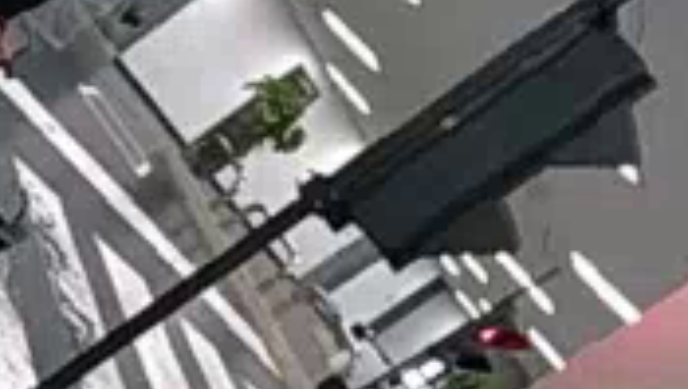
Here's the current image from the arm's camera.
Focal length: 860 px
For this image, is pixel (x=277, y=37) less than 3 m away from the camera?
No.
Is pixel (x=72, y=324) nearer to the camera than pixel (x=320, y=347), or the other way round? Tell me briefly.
pixel (x=72, y=324)
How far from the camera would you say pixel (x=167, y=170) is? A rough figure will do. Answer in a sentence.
It's roughly 8.1 m from the lens.
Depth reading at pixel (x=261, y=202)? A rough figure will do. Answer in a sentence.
I'd estimate 7.7 m.
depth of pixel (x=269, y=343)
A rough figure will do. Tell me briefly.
About 8.2 m.
